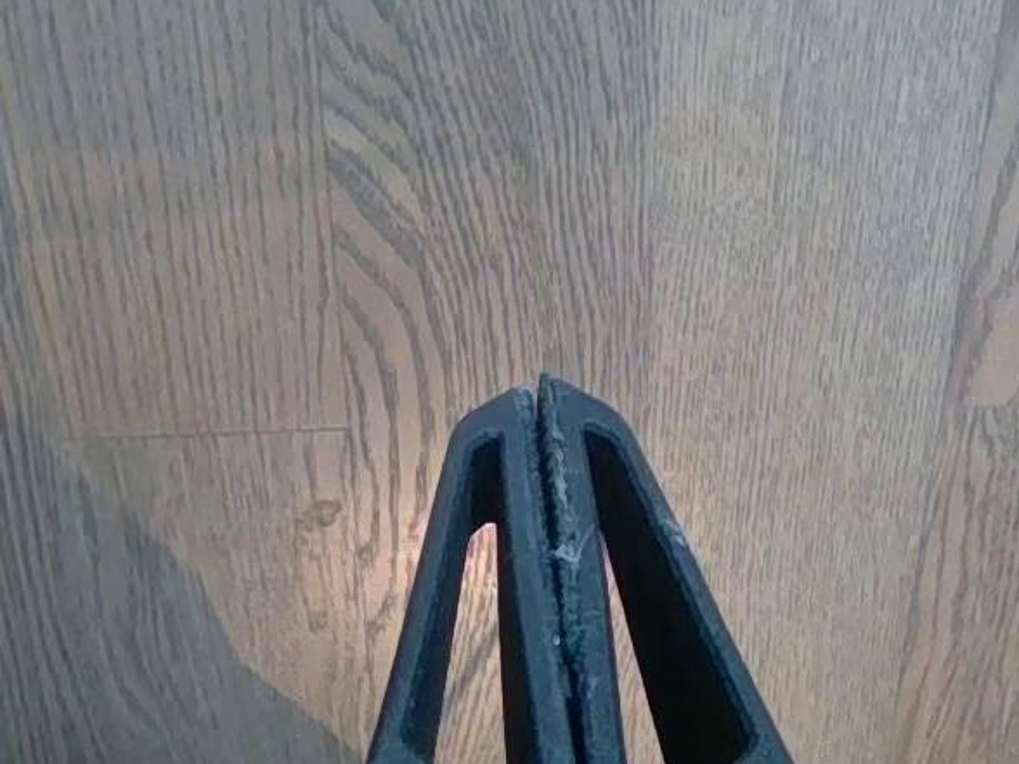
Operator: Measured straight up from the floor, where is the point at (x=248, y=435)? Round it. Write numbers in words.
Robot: Zero centimetres.
